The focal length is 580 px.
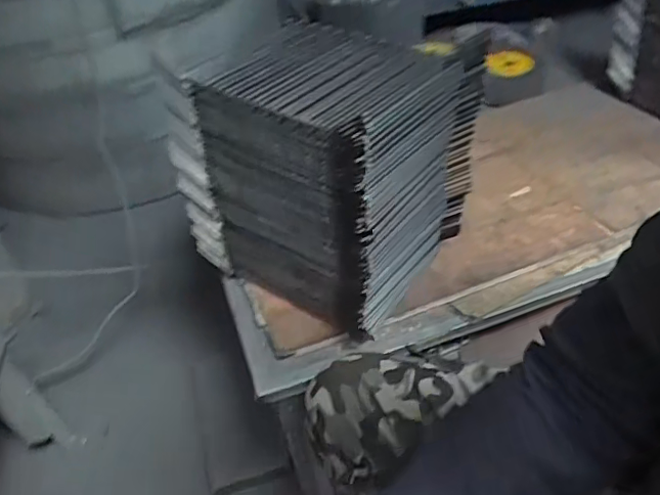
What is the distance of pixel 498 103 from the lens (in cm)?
107.7

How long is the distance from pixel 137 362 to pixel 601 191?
0.919 meters

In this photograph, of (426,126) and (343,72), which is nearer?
(426,126)

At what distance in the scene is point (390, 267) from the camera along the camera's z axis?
26.94 inches

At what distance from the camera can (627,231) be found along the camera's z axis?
2.718 ft

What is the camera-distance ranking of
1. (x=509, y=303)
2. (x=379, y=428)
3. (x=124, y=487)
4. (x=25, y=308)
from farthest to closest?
1. (x=25, y=308)
2. (x=124, y=487)
3. (x=509, y=303)
4. (x=379, y=428)

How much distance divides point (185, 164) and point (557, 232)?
0.529 m

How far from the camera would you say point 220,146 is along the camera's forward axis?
64.1 centimetres

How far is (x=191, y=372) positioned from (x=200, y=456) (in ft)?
0.583

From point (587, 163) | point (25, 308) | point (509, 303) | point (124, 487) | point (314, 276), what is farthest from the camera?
point (25, 308)

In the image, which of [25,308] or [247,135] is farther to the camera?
[25,308]

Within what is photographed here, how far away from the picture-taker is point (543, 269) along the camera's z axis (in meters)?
0.789

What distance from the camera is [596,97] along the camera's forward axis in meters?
1.117

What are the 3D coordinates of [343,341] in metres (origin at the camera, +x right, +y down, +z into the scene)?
(0.017, 0.117, 0.719)

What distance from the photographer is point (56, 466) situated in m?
1.117

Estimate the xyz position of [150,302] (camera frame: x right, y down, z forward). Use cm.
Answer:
(-38.6, 11.8, 123.9)

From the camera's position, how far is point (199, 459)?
3.951 ft

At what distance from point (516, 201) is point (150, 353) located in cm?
77.6

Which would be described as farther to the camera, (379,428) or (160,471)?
(160,471)

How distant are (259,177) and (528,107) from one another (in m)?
0.664

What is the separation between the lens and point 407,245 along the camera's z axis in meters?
0.705

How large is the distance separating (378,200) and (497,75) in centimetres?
65.2

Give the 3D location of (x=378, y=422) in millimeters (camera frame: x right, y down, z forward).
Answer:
(49, 178, 582)
